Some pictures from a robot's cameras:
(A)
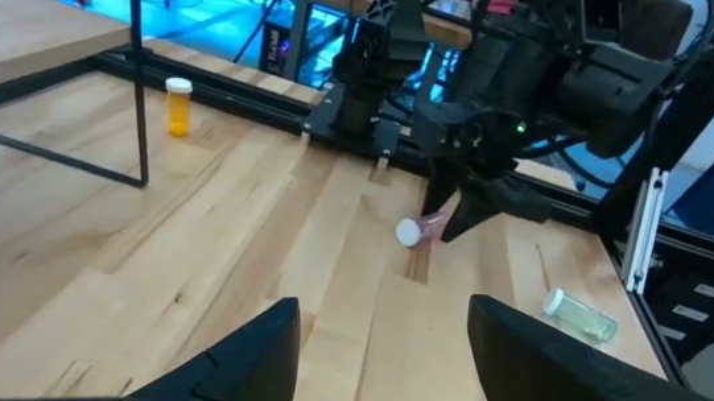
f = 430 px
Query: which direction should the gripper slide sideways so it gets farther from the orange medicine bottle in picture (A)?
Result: right
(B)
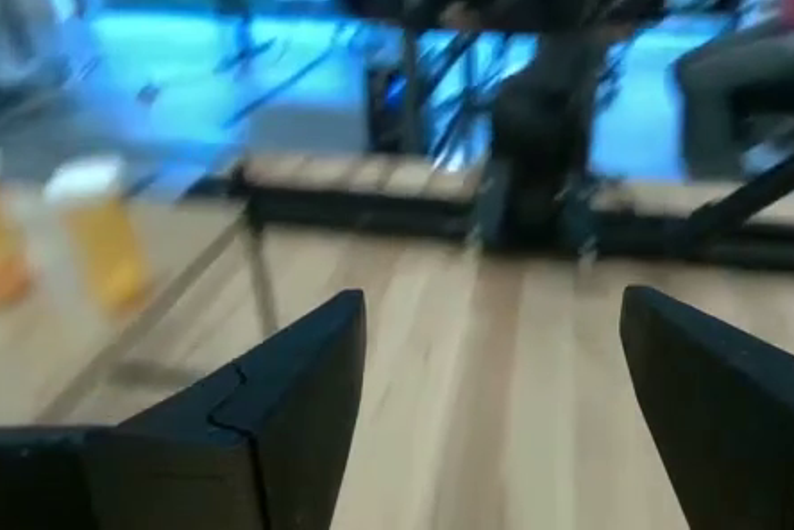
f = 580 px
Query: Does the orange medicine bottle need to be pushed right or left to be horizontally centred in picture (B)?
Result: right
